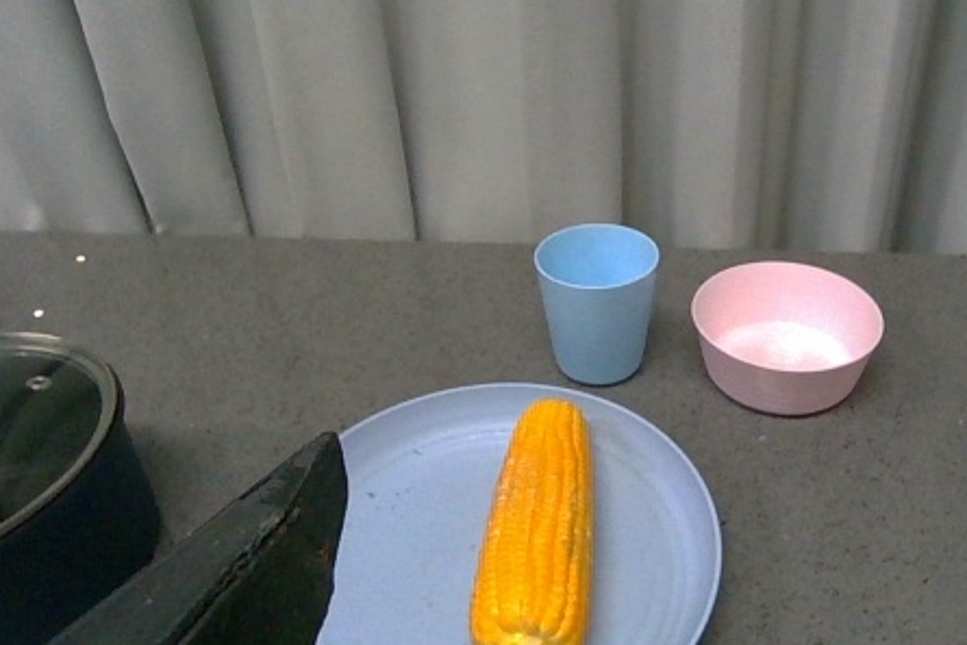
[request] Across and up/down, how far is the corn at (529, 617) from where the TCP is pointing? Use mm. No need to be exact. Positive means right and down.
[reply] (-43, 234)
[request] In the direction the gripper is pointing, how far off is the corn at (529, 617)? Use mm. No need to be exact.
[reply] 156
